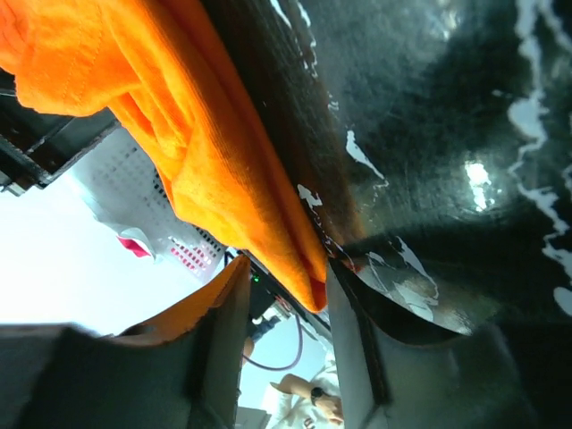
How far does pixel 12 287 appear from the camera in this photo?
0.681 metres

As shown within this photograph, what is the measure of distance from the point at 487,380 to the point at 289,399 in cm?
163.5

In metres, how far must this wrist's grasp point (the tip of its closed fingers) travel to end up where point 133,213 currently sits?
0.435

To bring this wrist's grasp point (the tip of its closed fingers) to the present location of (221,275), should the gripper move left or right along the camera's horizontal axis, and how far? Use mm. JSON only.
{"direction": "left", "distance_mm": 21}

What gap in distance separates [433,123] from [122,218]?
521 millimetres

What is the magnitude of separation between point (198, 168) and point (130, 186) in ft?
1.499

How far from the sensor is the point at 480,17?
0.034 metres

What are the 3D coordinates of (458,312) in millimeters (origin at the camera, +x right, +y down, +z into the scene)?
(44, 24, 89)

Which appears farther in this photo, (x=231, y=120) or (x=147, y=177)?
(x=147, y=177)

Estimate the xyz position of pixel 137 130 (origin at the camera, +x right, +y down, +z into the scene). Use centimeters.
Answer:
(-7.0, -4.0, 15.9)

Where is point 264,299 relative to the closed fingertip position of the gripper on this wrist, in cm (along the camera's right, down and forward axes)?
(-4.1, 12.3, 46.4)

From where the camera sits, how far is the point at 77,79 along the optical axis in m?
0.132

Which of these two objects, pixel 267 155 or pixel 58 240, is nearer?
pixel 267 155

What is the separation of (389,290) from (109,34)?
0.413 feet

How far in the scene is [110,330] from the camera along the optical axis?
2.713 feet

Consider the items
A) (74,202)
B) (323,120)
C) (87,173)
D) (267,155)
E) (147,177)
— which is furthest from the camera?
(74,202)

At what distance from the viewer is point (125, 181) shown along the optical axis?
0.507m

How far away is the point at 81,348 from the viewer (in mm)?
38

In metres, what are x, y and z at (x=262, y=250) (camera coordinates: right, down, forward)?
(-0.010, 0.012, 0.132)

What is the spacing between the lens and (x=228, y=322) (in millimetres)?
104

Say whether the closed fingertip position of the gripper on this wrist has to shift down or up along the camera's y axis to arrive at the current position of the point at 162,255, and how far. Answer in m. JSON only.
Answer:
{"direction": "down", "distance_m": 0.040}

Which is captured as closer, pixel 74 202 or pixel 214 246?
pixel 214 246

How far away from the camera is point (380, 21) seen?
0.141 feet

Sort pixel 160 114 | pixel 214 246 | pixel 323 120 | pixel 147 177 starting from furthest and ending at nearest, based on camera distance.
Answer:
pixel 214 246
pixel 147 177
pixel 160 114
pixel 323 120

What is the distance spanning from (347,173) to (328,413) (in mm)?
1505

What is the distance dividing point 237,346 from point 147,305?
2.718 feet

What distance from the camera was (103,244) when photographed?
75.3cm
